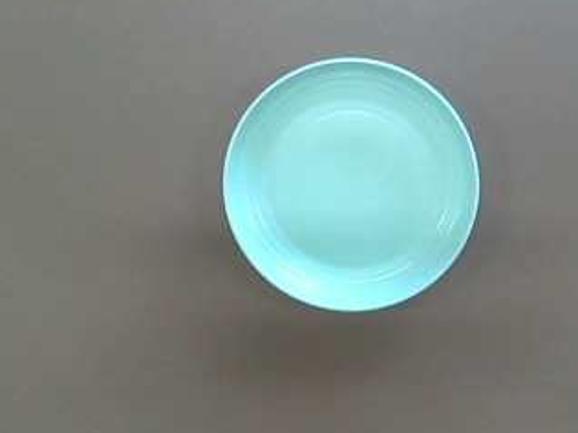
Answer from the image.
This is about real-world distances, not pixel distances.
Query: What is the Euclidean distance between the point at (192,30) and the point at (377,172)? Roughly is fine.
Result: Approx. 18 centimeters
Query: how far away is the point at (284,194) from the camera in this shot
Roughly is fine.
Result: Approx. 57 centimeters
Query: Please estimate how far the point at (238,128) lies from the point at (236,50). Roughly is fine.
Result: Approx. 7 centimeters
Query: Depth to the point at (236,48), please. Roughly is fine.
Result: Approx. 56 centimeters
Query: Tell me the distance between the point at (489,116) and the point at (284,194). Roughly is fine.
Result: Approx. 17 centimeters
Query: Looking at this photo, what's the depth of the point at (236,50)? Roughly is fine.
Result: Approx. 56 centimeters
